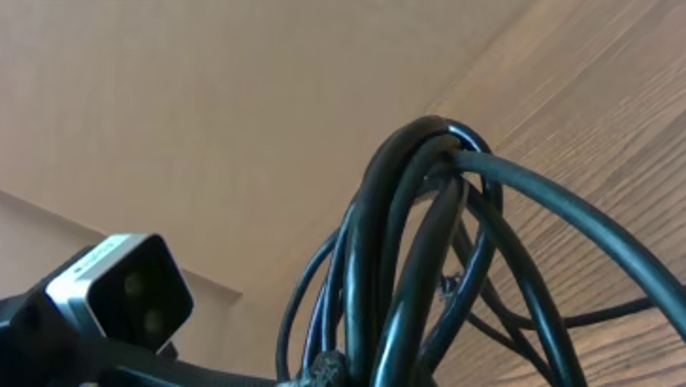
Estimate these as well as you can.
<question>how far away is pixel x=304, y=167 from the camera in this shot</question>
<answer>Around 85.1 cm</answer>
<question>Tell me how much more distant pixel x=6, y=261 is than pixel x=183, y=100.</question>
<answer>Around 22.9 cm</answer>
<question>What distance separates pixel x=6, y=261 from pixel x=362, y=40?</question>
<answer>Around 71.4 cm</answer>
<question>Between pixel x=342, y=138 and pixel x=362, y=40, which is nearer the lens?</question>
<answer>Pixel x=362, y=40</answer>
